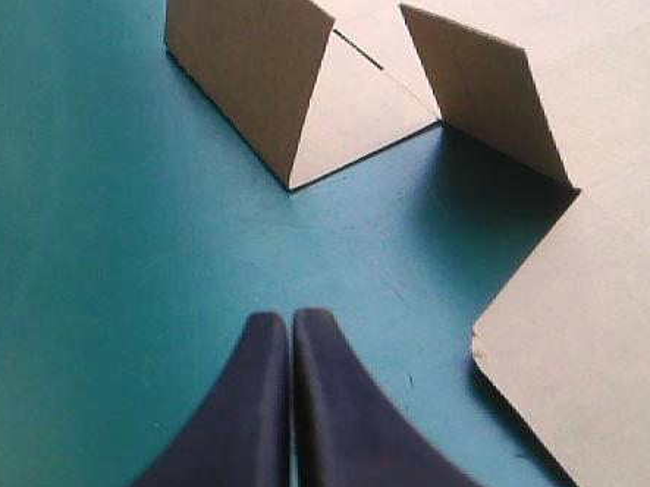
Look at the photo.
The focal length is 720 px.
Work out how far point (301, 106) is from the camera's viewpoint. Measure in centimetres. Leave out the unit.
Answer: 35.5
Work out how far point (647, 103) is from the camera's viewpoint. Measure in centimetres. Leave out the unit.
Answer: 41.7
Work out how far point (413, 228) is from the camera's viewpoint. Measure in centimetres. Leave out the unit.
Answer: 36.0
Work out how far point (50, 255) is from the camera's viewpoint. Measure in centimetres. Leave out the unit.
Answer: 35.2
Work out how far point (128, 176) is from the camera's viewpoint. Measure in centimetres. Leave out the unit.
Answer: 38.9
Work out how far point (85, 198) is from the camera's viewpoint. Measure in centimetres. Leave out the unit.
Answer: 37.7
